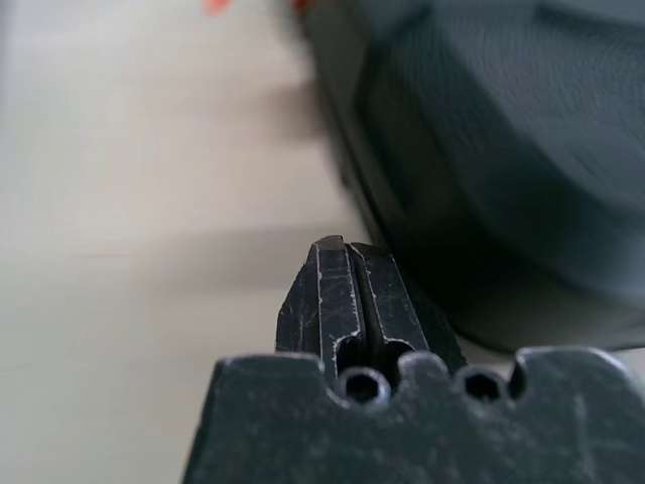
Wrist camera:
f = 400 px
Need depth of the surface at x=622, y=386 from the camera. Approx. 4.9 centimeters
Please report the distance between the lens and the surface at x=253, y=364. Approx. 5.4 centimeters
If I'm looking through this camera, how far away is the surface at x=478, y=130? Approx. 7.3 centimeters
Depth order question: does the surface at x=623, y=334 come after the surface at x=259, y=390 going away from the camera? Yes
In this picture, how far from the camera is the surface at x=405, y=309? Approx. 6.8 centimeters
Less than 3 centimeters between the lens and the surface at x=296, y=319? No
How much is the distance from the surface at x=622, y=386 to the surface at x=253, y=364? Approx. 4.7 centimeters
